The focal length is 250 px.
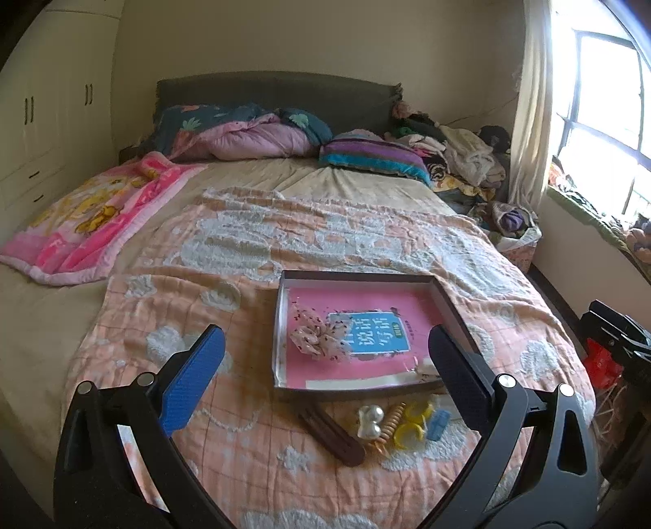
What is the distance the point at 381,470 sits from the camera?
0.207 meters

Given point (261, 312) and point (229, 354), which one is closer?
point (229, 354)

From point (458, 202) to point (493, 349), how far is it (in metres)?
1.569

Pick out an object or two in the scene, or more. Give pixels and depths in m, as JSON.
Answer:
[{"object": "spotted bow", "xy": [322, 340], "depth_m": 0.323}, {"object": "pearl bow", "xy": [370, 421], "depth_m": 0.239}, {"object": "brown clip", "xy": [332, 433], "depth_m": 0.238}]

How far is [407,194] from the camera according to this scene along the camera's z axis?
1014mm

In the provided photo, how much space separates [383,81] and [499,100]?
1.081m

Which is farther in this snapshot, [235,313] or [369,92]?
[369,92]

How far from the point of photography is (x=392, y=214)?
791 mm

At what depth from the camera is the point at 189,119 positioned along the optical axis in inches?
40.24

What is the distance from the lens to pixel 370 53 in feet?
5.305

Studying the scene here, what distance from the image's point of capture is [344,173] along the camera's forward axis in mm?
1169

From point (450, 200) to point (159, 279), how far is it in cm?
178.5

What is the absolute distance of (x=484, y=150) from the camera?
152.9 cm

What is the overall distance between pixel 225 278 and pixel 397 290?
1.060 ft

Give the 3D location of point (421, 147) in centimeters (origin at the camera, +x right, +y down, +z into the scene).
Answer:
(66.8, -77.0, 151.5)

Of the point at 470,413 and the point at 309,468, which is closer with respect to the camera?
the point at 470,413

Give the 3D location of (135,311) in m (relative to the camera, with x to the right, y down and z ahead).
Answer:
(-0.324, 0.090, 0.333)

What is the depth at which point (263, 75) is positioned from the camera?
1.613 meters
